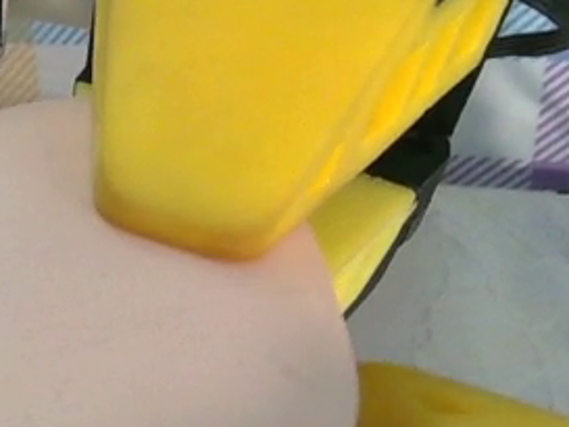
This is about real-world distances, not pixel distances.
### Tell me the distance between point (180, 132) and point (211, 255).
11 millimeters.

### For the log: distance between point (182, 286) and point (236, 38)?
22 millimeters.

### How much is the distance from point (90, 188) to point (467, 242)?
543 millimeters.

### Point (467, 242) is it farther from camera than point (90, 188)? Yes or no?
Yes.

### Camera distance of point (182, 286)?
68 millimeters.

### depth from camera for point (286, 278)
73 millimeters.

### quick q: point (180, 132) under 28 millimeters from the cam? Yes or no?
No.

